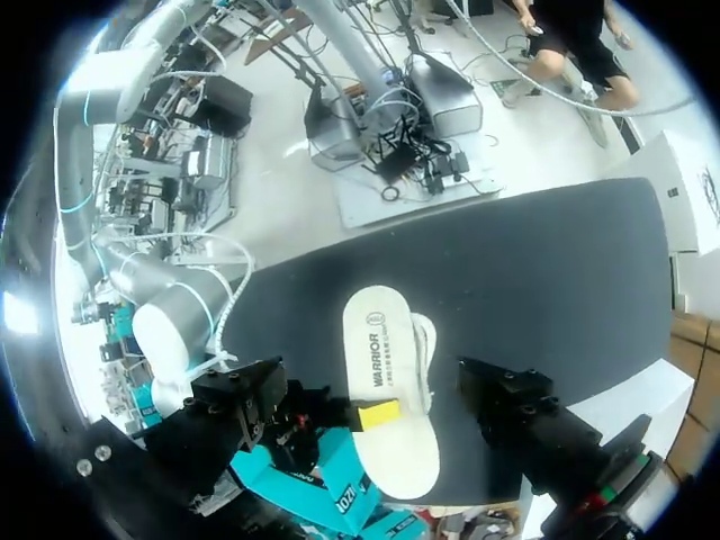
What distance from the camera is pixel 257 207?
1475 mm

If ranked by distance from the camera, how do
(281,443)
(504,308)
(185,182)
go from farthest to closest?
(185,182)
(504,308)
(281,443)

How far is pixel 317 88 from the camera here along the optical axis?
2.505 ft

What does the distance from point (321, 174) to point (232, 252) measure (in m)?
0.917

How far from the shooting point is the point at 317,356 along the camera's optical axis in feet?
1.536

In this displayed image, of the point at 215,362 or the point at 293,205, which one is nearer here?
the point at 215,362

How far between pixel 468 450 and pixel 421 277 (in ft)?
1.203

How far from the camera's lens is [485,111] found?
927 mm

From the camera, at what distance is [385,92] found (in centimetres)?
75.4

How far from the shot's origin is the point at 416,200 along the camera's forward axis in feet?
3.294

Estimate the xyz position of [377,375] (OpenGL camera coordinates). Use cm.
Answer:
(0.9, -9.1, -20.7)

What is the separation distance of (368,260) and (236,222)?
1567 millimetres

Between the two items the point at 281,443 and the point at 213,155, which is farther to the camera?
the point at 213,155

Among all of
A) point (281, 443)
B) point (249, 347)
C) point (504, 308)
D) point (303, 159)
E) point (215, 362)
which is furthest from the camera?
point (303, 159)

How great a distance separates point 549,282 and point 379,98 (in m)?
0.865

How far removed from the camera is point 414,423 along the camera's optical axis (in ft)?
0.637

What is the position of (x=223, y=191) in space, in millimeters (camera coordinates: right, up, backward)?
(-1149, 680, -1545)

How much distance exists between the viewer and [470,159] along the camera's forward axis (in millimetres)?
890

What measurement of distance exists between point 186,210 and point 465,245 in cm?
230.9

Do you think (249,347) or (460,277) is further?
(249,347)

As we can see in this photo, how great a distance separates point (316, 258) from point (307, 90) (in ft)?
5.238

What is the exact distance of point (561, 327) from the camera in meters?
0.287

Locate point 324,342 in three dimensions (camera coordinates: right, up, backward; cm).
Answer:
(-8.7, -13.1, -45.9)
